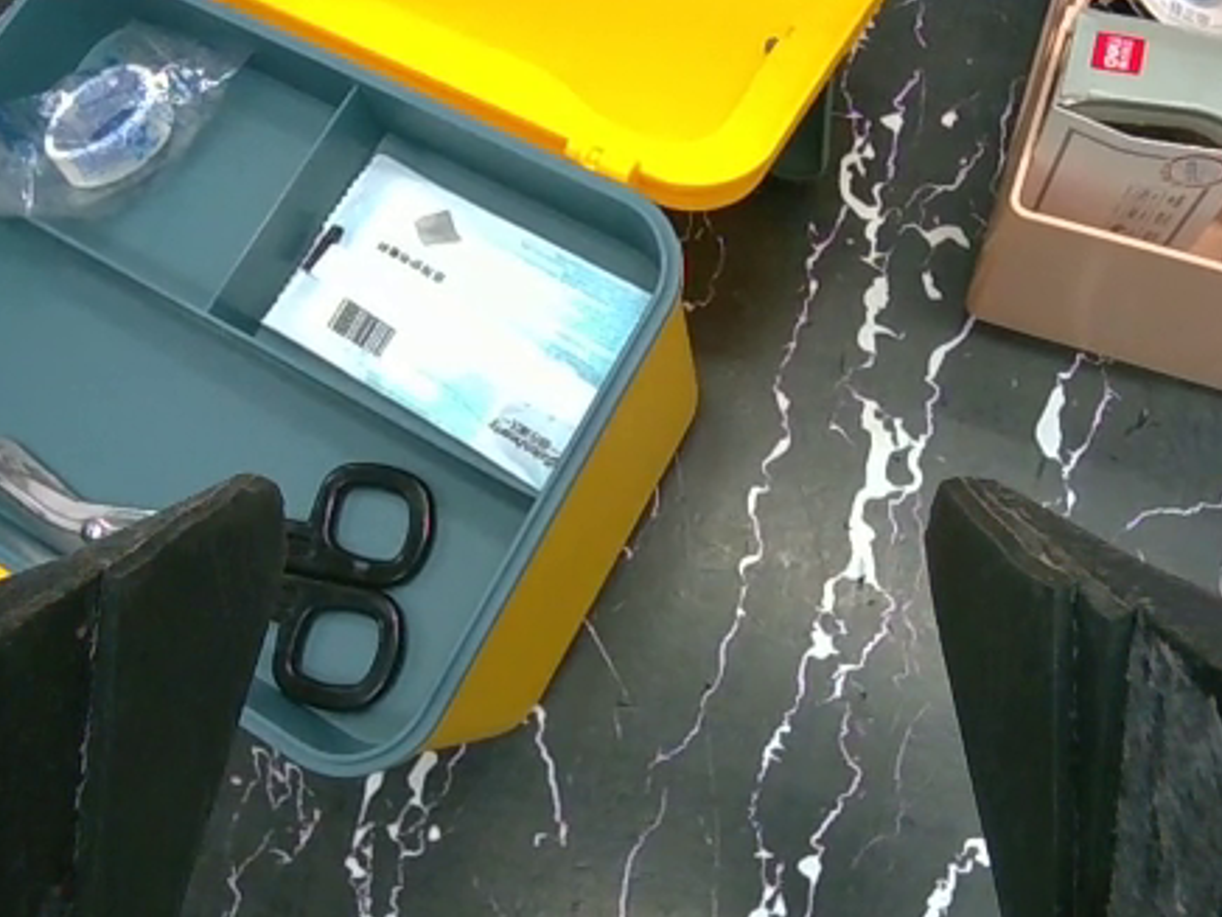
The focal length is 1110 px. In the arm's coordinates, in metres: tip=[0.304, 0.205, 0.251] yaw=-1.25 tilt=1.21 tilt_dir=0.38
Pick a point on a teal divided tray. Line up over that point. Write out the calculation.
Teal divided tray: at (105, 346)
Going straight down, the gripper lands at: (728, 644)
Error right in the image ≈ -0.165 m
Error up in the image ≈ 0.074 m
Image right, in the arm's axes = (cos(yaw), sin(yaw)) = (cos(-1.25), sin(-1.25)) = (0.315, -0.949)
Image up, in the arm's axes = (-sin(yaw), cos(yaw)) = (0.949, 0.315)
Move = error right × image right + error up × image up = -0.165 × (0.315, -0.949) + 0.074 × (0.949, 0.315) = (0.018, 0.180) m
Goal = tip + move = (0.304, 0.205) + (0.018, 0.180) = (0.322, 0.385) m
Length of the move = √(0.018² + 0.180²) = 0.181 m
Already lined up (within 0.02 m)? 0.181 ≥ 0.02, so no
